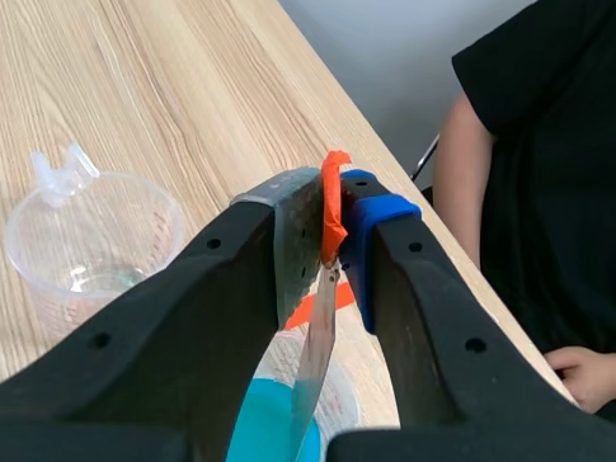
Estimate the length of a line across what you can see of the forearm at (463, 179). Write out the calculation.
Actual size ≈ 7.3 cm
Endpoints: (434, 176), (485, 182)
Size in pixels = √((485 - 434)² + (182 - 176)²) = 51 px
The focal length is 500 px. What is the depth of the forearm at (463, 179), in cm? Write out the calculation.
Depth = focal length · actual size / size in pixels = 500 · 7.3 / 51 = 71.6 cm
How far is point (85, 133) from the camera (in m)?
0.44
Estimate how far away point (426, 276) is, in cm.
8.0
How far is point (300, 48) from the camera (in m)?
0.66
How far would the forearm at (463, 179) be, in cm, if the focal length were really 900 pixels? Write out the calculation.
Depth = focal length · actual size / size in pixels = 900 · 7.3 / 51 = 128.8 cm
